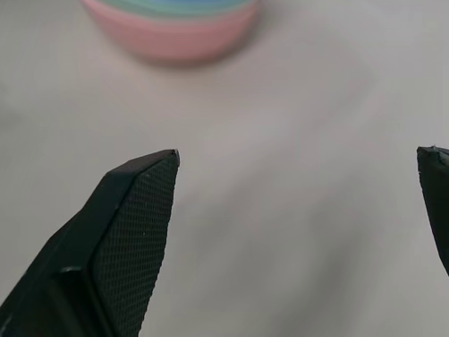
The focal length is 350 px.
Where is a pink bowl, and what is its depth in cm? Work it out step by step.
Pixel: (196, 40)
Edge pixels: (88, 10), (245, 34)
Span in the image = √((245 − 88)² + (34 − 10)²) = 159 px
Physical span ≈ 10.3 cm
Depth = focal length × physical span ÷ span in the image = 350 × 10.3 ÷ 159 = 22.7 cm
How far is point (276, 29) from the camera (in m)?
0.279
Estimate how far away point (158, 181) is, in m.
0.087
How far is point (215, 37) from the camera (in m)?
0.229
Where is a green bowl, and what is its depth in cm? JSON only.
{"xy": [142, 4], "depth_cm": 19.8}
